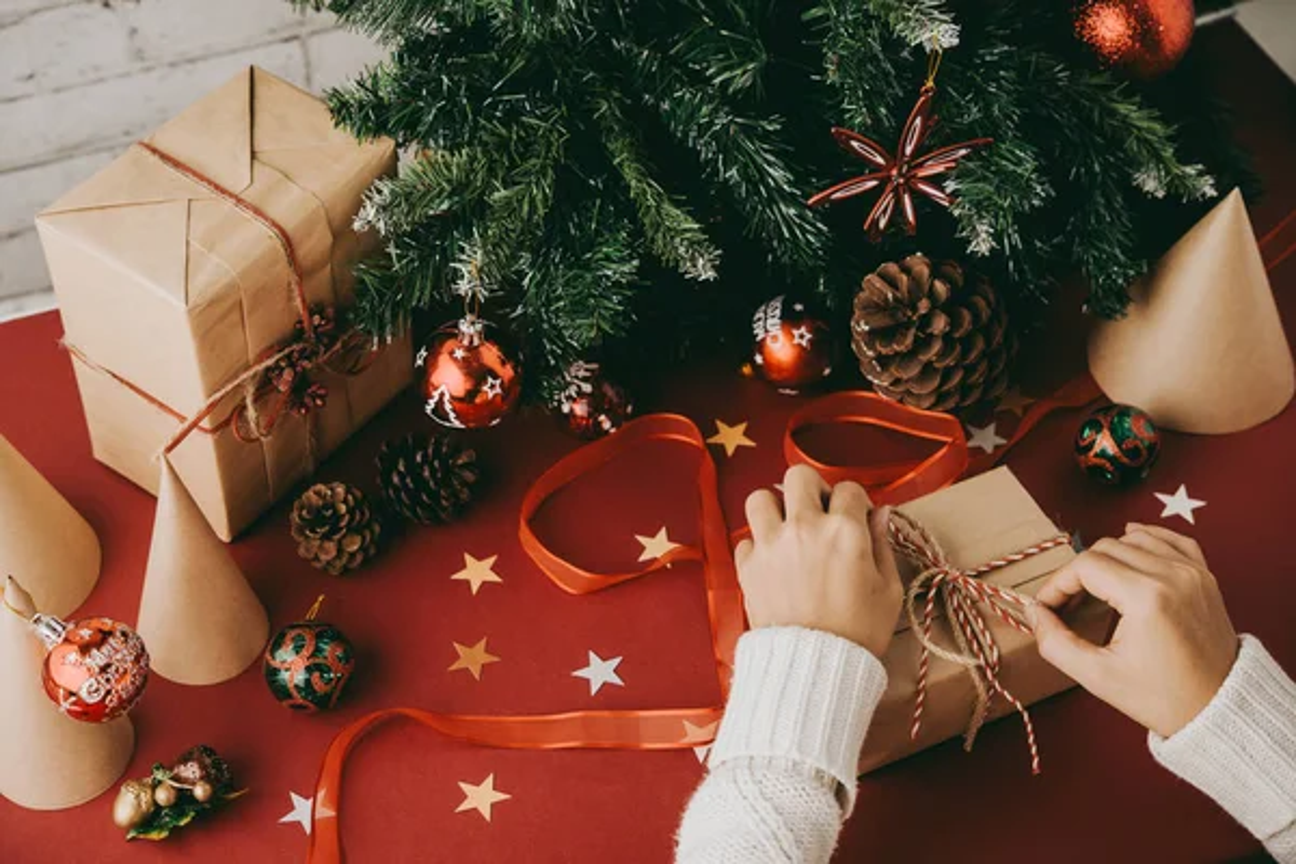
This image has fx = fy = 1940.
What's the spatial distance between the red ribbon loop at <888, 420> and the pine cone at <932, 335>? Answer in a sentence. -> The direct distance between the red ribbon loop at <888, 420> and the pine cone at <932, 335> works out to 10.0 cm.
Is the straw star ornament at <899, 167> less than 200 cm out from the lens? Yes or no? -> yes
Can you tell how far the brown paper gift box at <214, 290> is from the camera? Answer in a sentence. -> The estimated depth of the brown paper gift box at <214, 290> from the camera is 98.4 cm.
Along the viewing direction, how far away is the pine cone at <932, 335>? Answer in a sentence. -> The estimated depth of the pine cone at <932, 335> from the camera is 107.0 cm.
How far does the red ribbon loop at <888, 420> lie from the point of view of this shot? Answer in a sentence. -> Along the camera's viewing axis, the red ribbon loop at <888, 420> is 115.8 cm out.
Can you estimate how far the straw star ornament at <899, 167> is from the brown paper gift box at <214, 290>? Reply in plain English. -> Straight-line distance, the brown paper gift box at <214, 290> to the straw star ornament at <899, 167>: 35.9 cm.
